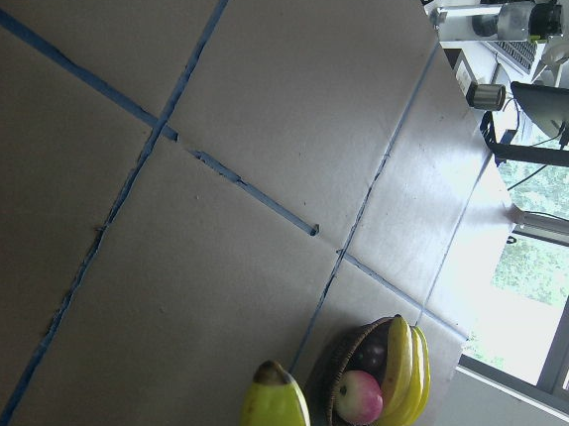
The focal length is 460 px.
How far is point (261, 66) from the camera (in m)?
0.507
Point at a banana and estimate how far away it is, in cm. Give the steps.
Pixel: (275, 417)
Edges: (244, 402), (305, 402)
Apparent size = 305 - 244 = 61 px
Physical size ~ 2.8 cm
Depth = focal length * physical size / apparent size = 460 * 2.8 / 61 = 21.1 cm
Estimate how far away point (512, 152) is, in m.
1.167
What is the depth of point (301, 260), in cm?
64.5
